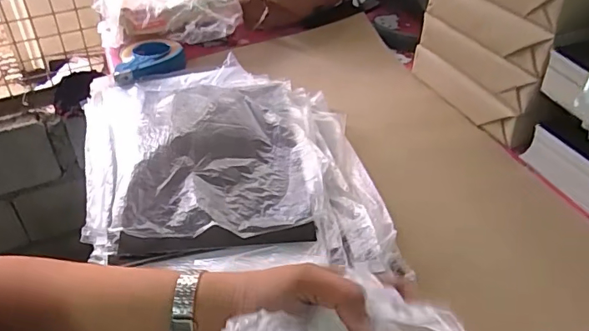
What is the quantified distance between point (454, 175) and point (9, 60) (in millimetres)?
1047

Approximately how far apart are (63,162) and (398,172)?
945 millimetres

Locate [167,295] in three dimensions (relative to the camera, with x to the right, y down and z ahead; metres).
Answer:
(-0.090, 0.092, 0.318)

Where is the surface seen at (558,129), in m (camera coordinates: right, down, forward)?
(0.367, -0.049, 0.732)

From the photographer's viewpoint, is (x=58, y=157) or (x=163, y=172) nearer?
(x=163, y=172)

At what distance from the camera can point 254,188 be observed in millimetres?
652

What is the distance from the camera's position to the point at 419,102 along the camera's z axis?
877mm

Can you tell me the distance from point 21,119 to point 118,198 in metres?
0.761

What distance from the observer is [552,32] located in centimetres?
69.0

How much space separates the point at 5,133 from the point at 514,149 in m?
1.133

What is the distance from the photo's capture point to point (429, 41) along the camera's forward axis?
918 mm

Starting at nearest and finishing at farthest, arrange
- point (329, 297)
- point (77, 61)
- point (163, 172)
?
1. point (329, 297)
2. point (163, 172)
3. point (77, 61)

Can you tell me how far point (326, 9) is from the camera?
3.565ft

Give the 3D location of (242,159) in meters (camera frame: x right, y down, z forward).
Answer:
(-0.079, -0.008, 0.687)

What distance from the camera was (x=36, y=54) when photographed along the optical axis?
1.109 m

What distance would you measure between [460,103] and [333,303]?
0.663 m

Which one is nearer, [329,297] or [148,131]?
[329,297]

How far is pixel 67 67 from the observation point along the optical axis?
117.0 centimetres

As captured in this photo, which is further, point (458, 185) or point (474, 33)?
point (474, 33)

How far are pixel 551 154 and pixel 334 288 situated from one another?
0.588m

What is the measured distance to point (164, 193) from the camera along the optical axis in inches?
24.44

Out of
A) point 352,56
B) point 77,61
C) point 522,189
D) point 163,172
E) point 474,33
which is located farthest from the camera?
point 77,61

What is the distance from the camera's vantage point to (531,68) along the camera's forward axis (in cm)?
73.1
